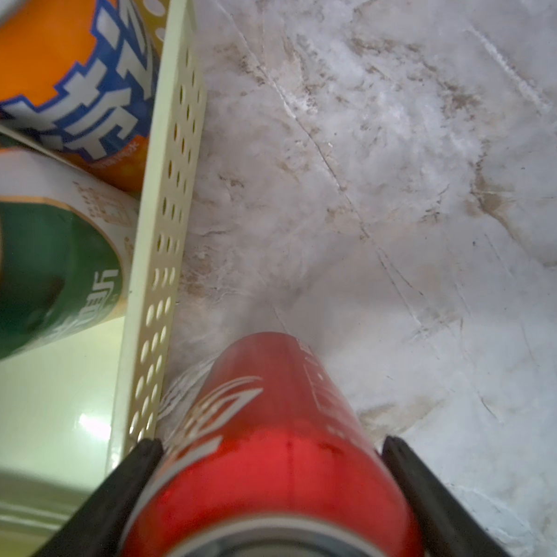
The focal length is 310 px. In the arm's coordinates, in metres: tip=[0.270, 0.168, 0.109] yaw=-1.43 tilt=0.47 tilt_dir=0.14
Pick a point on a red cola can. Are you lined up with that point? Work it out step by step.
Red cola can: pixel (271, 478)
Spot straight below the gripper: (275, 367)
Gap right in the image: about -0.001 m
Gap up in the image: about 0.015 m (measured in the arm's xy plane; from this camera angle, the point appears below the landing spot)
Image right, in the arm's axes = (cos(yaw), sin(yaw)) = (cos(-1.43), sin(-1.43)) = (0.140, -0.990)
Image up, in the arm's axes = (-sin(yaw), cos(yaw)) = (0.990, 0.140)
Move = gap right * image right + gap up * image up = -0.001 * (0.140, -0.990) + 0.015 * (0.990, 0.140) = (0.015, 0.003) m
Target = tip + move = (0.270, 0.168) + (0.015, 0.003) = (0.285, 0.171) m
Length of the move = sqrt(0.015^2 + 0.003^2) = 0.015 m
Lined up (within 0.02 m)? 0.015 < 0.02, so yes
